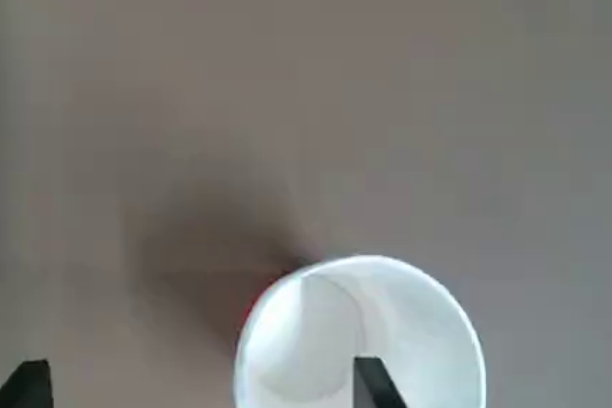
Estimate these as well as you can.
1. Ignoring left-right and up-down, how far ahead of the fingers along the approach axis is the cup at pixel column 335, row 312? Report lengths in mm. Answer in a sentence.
The approach-axis offset between the TCP and the cup at pixel column 335, row 312 is 75 millimeters.
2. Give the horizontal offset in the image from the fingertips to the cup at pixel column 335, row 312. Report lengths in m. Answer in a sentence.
The lateral move that lines the hand up with the cup at pixel column 335, row 312 is 0.050 meters right.
